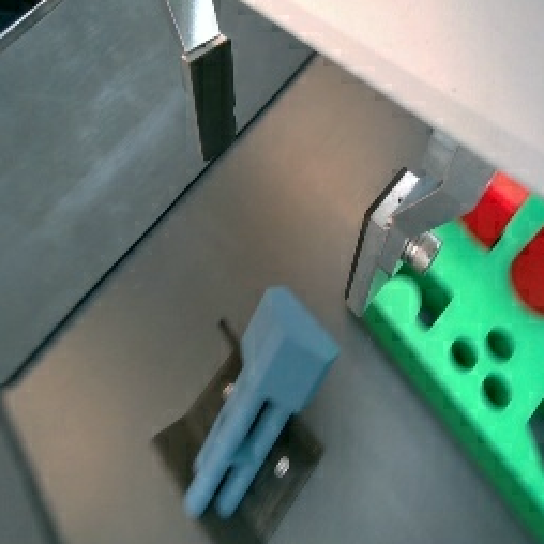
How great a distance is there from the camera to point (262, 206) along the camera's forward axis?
421 millimetres

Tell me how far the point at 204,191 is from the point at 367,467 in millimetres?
307

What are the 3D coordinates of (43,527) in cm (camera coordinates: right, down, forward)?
(-22.3, 18.8, 32.1)

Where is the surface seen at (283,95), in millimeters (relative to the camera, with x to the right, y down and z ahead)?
(17, -190, 478)

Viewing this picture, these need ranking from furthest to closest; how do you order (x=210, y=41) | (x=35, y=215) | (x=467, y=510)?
(x=35, y=215) → (x=467, y=510) → (x=210, y=41)

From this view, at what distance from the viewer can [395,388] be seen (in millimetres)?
336

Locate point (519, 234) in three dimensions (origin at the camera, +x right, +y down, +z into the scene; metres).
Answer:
(0.237, -0.027, 0.322)

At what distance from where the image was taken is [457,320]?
0.302 metres

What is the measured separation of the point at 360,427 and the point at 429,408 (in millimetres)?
68

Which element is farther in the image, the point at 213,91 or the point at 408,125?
the point at 408,125

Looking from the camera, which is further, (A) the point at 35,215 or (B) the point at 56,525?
(A) the point at 35,215

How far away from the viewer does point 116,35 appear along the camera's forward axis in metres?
0.386

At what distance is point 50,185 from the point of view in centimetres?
37.2

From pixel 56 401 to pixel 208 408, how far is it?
17.7 centimetres

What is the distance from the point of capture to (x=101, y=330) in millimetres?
387

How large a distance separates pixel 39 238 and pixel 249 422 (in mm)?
299

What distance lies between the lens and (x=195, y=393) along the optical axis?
1.159 feet

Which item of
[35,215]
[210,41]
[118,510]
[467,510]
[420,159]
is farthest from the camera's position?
[420,159]

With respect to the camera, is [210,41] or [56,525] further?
[56,525]

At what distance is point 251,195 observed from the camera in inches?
16.82

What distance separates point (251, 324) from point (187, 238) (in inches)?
7.36

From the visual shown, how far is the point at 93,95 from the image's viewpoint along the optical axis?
0.382 m

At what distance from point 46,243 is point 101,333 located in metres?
0.099
